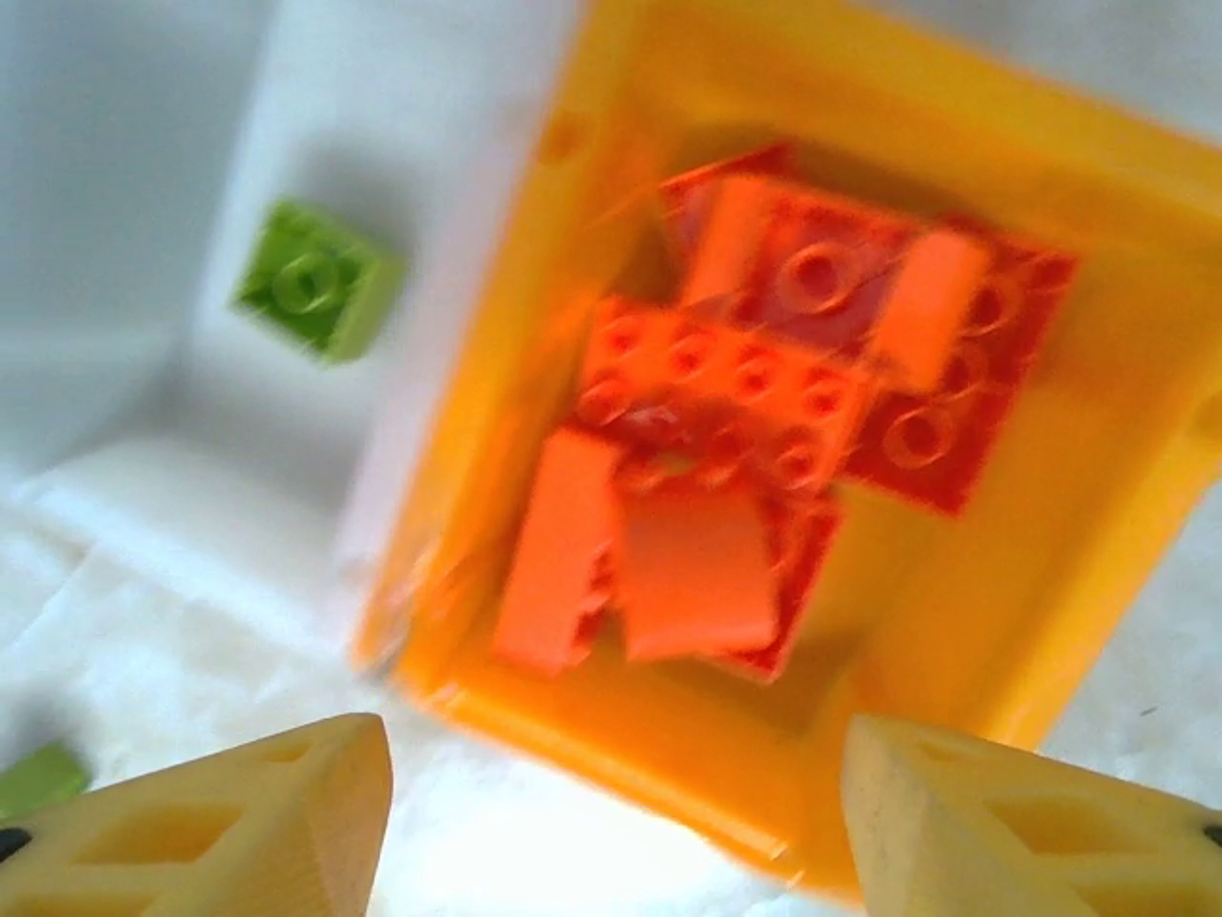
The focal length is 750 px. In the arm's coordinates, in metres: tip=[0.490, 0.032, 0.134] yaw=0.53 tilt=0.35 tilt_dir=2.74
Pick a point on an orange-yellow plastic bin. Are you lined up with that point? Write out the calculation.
Orange-yellow plastic bin: pixel (1070, 574)
Going straight down, the gripper lands at: (681, 582)
Gap right in the picture ≈ 0.069 m
Gap up in the picture ≈ 0.011 m
Picture right, in the arm's axes = (cos(yaw), sin(yaw)) = (cos(0.53), sin(0.53)) = (0.863, 0.506)
Picture up, in the arm's axes = (-sin(yaw), cos(yaw)) = (-0.506, 0.863)
Move = gap right × picture right + gap up × picture up = 0.069 × (0.863, 0.506) + 0.011 × (-0.506, 0.863) = (0.054, 0.044) m
Target = tip + move = (0.490, 0.032) + (0.054, 0.044) = (0.544, 0.076) m
Length of the move = √(0.054² + 0.044²) = 0.070 m
Lined up (within 0.02 m)? 0.070 ≥ 0.02, so no
